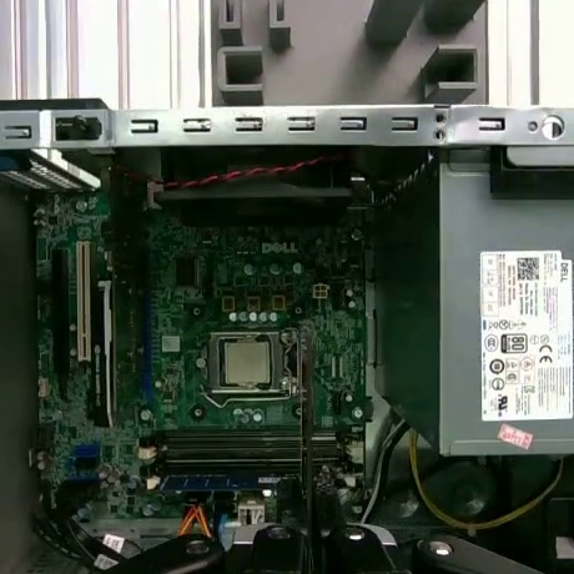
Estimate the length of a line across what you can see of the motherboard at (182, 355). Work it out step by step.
True span ≈ 24.2 cm
Endpoints: (39, 355), (366, 355)
Span in pixels = 366 - 39 = 327 px
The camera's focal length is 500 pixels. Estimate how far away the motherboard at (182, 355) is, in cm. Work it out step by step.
Distance = focal length · true span / span in pixels = 500 · 24.2 / 327 = 37.0 cm
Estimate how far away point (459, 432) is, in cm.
22.6
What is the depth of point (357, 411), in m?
0.367
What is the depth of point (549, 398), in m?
0.225
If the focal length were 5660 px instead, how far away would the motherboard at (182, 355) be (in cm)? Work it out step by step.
Distance = focal length · true span / span in pixels = 5660 · 24.2 / 327 = 418.9 cm
